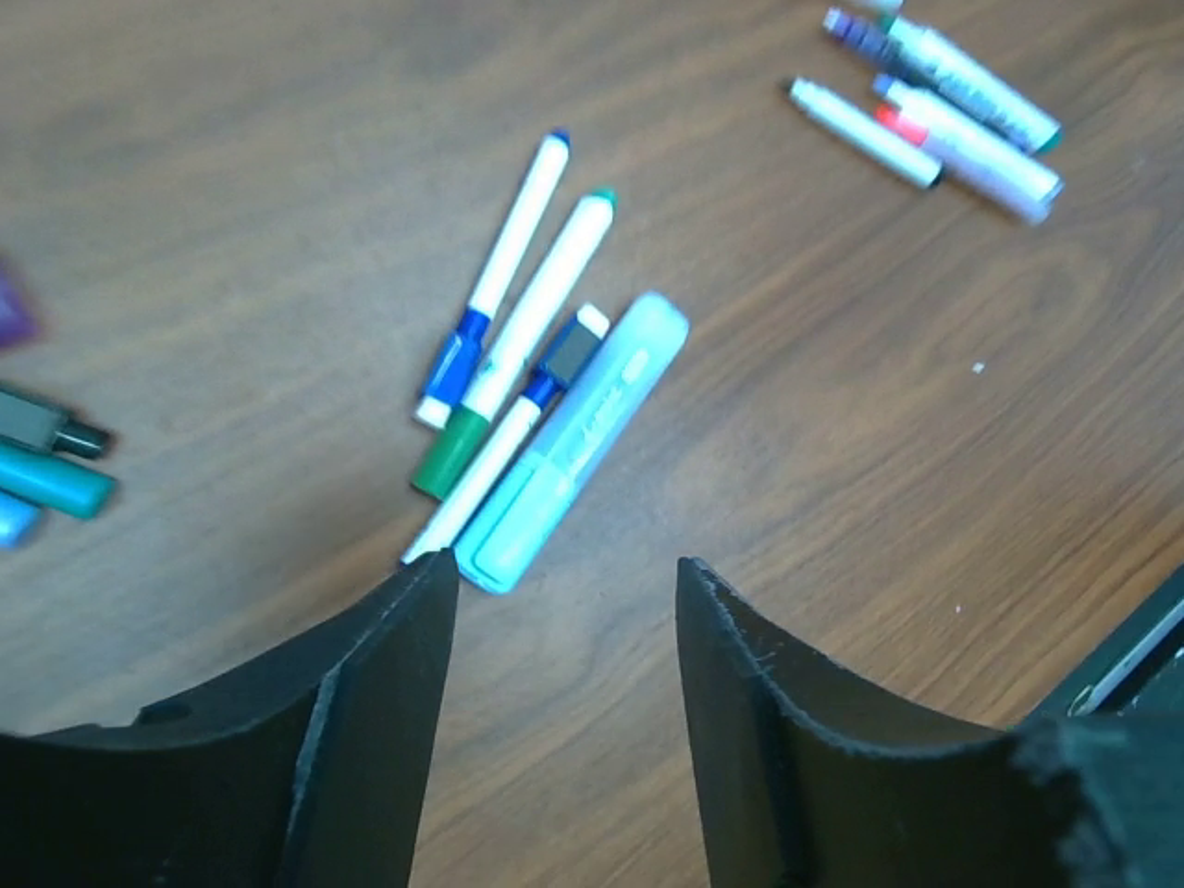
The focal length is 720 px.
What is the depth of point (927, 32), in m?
0.31
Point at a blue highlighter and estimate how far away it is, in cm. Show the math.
Location: (524, 509)
Endpoints: (473, 582), (668, 303)
Span in the image = sqrt((668 - 473)^2 + (582 - 303)^2) = 340 px
Physical span: about 11.8 cm
Distance from the camera = focal length * physical span / span in the image = 720 * 11.8 / 340 = 25.0 cm
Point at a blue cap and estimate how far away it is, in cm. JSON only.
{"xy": [19, 517], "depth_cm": 19.1}
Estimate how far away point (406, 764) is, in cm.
10.5
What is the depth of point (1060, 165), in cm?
35.7
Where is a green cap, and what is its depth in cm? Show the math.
Location: (463, 435)
Endpoints: (428, 493), (475, 413)
Span in the image = sqrt((475 - 428)^2 + (493 - 413)^2) = 93 px
Physical span: about 2.9 cm
Distance from the camera = focal length * physical span / span in the image = 720 * 2.9 / 93 = 22.5 cm
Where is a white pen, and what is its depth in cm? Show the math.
Location: (454, 369)
Endpoints: (429, 423), (560, 129)
Span in the image = sqrt((560 - 429)^2 + (423 - 129)^2) = 322 px
Physical span: about 11.2 cm
Distance from the camera = focal length * physical span / span in the image = 720 * 11.2 / 322 = 25.0 cm
